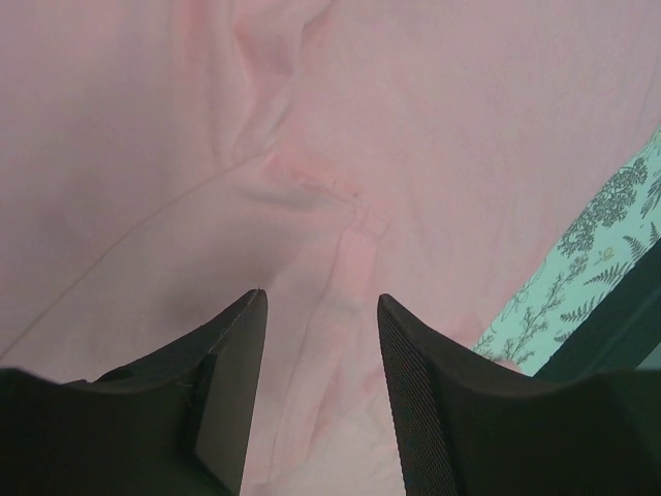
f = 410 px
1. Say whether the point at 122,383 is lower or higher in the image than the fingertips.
lower
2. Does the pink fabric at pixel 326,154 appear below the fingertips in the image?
no
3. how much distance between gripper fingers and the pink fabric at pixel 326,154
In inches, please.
2.7 inches
